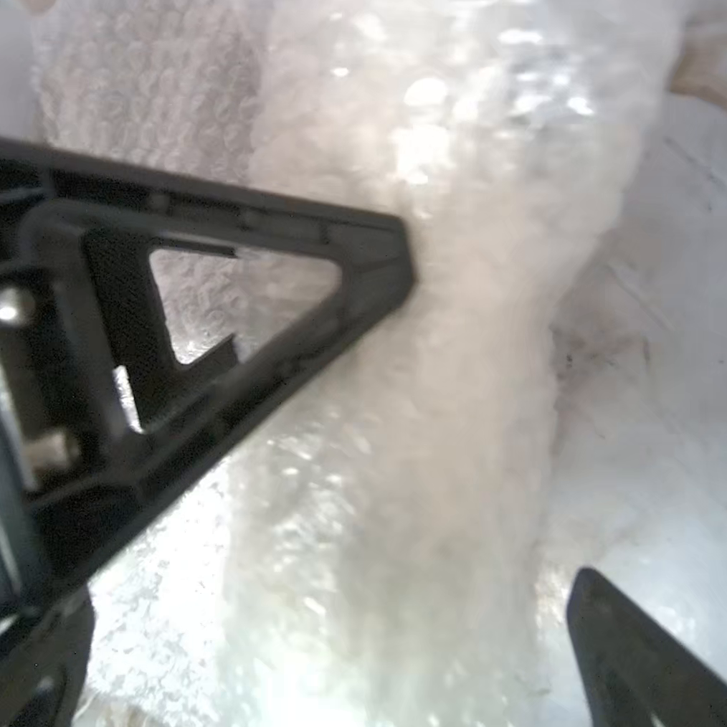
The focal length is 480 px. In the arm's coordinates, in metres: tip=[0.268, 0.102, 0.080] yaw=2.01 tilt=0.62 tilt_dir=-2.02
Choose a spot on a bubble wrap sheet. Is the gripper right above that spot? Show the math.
Bubble wrap sheet: pixel (391, 111)
Spot straight below the gripper: (423, 489)
Offset right in the picture ≈ 0.011 m (as if seen from straight overhead; perspective puts the point's pixel left of the landing spot)
Offset up in the picture ≈ 0.089 m
Picture right, in the arm's axes = (cos(yaw), sin(yaw)) = (cos(2.01), sin(2.01)) = (-0.425, 0.905)
Picture up, in the arm's axes = (-sin(yaw), cos(yaw)) = (-0.905, -0.425)
Move = offset right × picture right + offset up × picture up = 0.011 × (-0.425, 0.905) + 0.089 × (-0.905, -0.425) = (-0.085, -0.028) m
Goal = tip + move = (0.268, 0.102) + (-0.085, -0.028) = (0.183, 0.074) m
Distance to move = √((-0.085)² + (-0.028)²) = 0.089 m
Lined up (within 0.02 m)? 0.089 ≥ 0.02, so no
